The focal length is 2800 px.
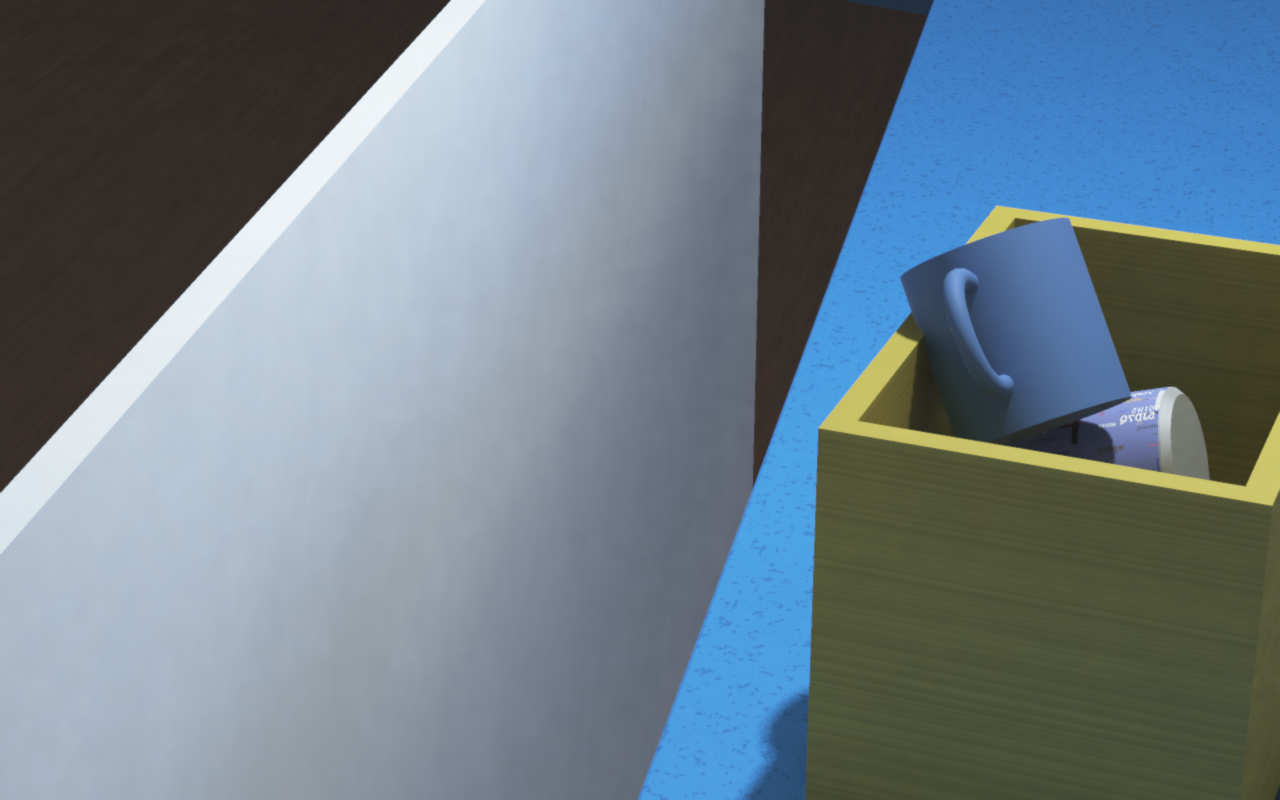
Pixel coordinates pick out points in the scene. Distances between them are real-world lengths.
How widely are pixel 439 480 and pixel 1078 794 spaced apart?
20.77 inches

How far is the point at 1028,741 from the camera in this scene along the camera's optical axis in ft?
4.142

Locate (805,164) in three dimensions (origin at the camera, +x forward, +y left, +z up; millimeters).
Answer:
(4704, -278, 395)

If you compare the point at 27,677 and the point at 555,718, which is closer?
the point at 27,677

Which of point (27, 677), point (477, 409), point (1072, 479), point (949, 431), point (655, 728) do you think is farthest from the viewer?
point (655, 728)

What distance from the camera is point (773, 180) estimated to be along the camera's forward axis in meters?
4.633

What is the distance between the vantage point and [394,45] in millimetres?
5290

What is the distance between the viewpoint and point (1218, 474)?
1491 mm

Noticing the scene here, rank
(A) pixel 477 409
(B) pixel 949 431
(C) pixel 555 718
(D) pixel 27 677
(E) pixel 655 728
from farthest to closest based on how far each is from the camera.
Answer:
(E) pixel 655 728
(C) pixel 555 718
(A) pixel 477 409
(B) pixel 949 431
(D) pixel 27 677

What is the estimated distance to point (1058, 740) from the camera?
4.122 feet

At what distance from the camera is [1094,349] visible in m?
1.311

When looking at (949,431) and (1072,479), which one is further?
(949,431)

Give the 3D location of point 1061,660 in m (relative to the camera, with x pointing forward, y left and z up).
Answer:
(1.240, -0.186, -0.115)

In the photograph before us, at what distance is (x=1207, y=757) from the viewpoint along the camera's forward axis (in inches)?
48.48

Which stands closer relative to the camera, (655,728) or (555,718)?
(555,718)

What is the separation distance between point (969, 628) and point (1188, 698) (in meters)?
0.100

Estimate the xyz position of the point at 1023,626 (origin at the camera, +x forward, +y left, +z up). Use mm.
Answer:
(1240, -170, -100)

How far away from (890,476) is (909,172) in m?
0.973

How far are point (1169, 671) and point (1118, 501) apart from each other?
8.3 cm

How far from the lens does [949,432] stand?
1416 mm

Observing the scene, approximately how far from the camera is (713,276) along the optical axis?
2.621 meters

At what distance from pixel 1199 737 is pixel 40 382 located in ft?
9.418

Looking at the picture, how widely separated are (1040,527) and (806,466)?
0.494m
